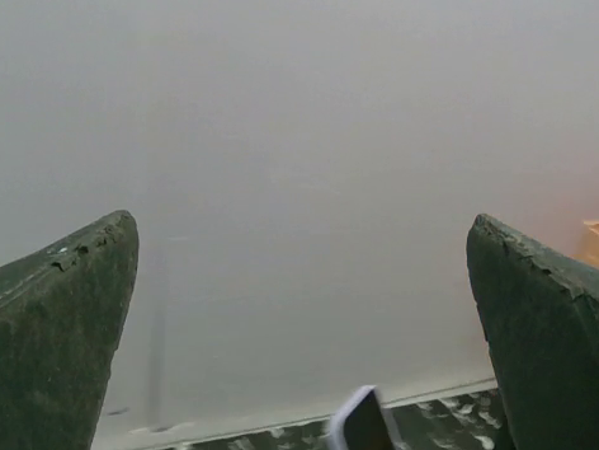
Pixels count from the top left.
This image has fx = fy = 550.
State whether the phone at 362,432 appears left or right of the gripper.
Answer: Going by the photo, right.
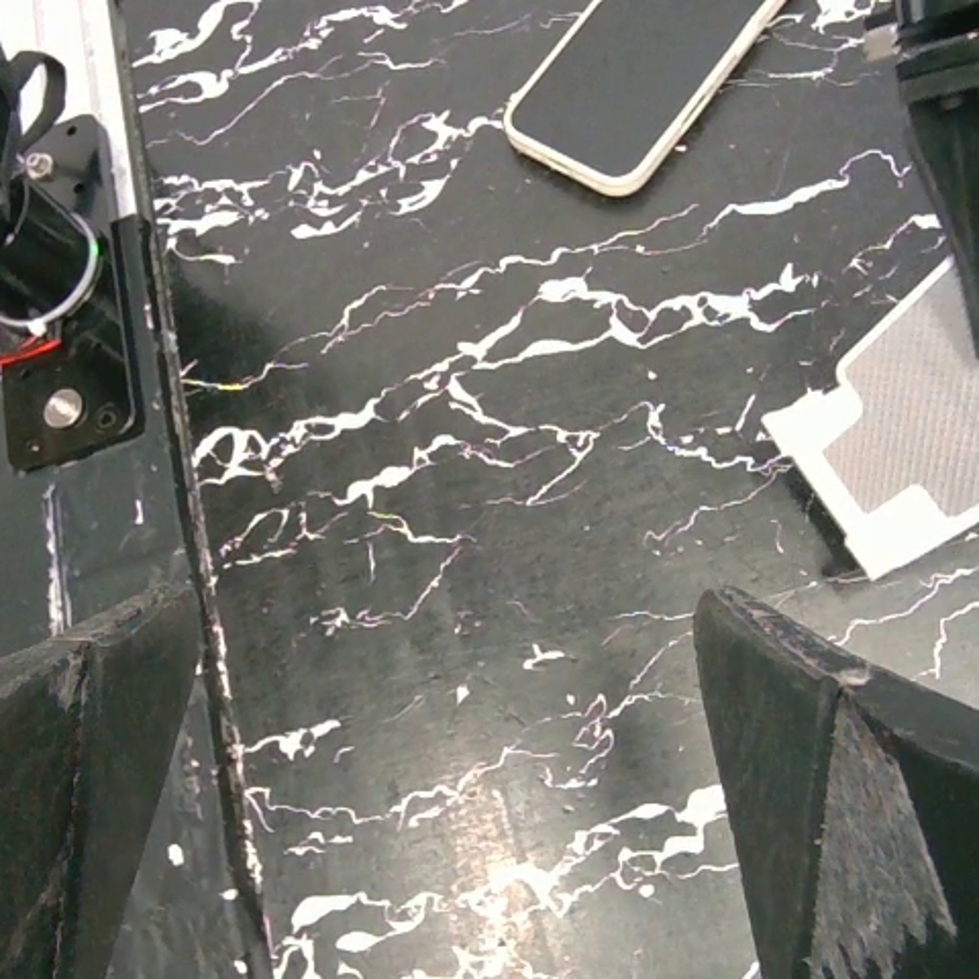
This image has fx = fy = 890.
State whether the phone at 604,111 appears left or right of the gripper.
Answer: Going by the photo, right.
